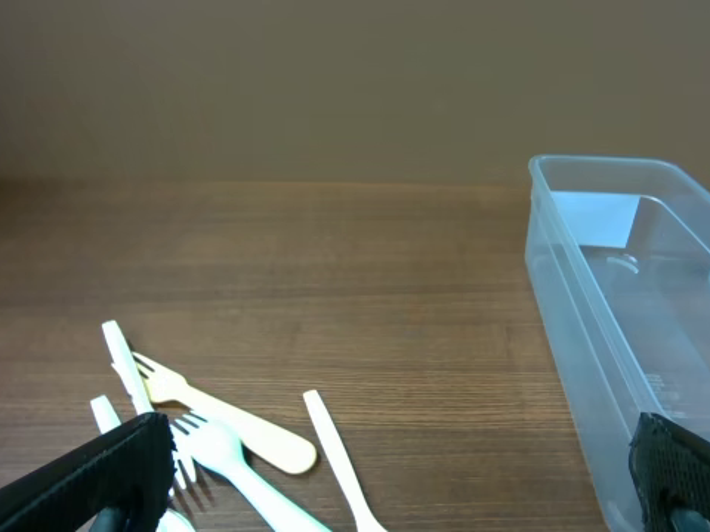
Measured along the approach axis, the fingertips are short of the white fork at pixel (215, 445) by 0.12 m.
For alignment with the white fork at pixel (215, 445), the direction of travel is left.
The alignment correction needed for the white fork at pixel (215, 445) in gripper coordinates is 0.11 m left and 0.13 m down.
